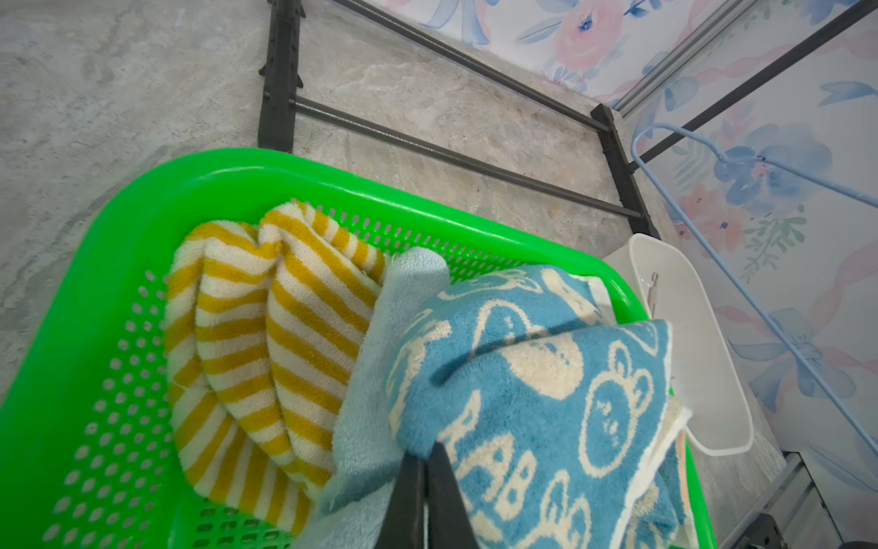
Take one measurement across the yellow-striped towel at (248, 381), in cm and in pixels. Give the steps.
True size ≈ 15.6 cm
Endpoints: (218, 502), (295, 202)
Apparent size = √((295 − 218)² + (502 − 202)²) = 310 px
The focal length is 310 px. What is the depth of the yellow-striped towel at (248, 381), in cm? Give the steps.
Distance from the camera = focal length × true size ÷ apparent size = 310 × 15.6 ÷ 310 = 15.6 cm
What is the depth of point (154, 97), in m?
0.24
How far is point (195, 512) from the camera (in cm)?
16.7
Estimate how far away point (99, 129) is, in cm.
21.8
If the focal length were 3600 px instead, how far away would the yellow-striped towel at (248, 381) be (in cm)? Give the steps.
Distance from the camera = focal length × true size ÷ apparent size = 3600 × 15.6 ÷ 310 = 181.2 cm
